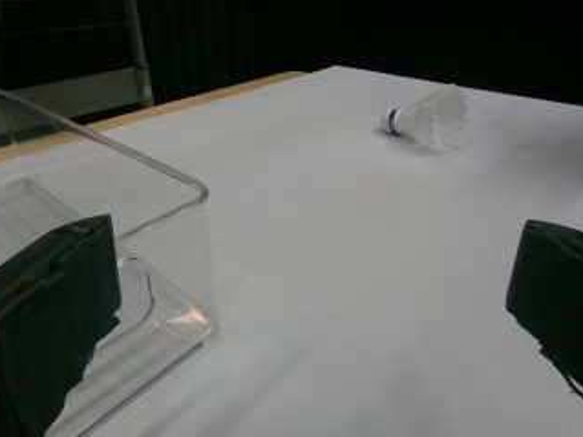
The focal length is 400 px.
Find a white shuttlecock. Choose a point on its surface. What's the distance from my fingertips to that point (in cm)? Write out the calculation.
Where the fingertips would meet: pixel (309, 244), depth: about 11.4 cm
White shuttlecock: pixel (430, 121), depth: about 38.2 cm
Forward = object depth - fingertip depth = 38.2 - 11.4 = 26.8 cm
Right of the fingertips: about 13.9 cm
Down from the fingertips: about -10.1 cm
Total distance = sqrt(forward^2 + right^2 + down^2) = sqrt(26.8^2 + 13.9^2 + (-10.1)^2) = 31.8 cm
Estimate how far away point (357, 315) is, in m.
0.208
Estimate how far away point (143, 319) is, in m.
0.155
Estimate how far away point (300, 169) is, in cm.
35.6
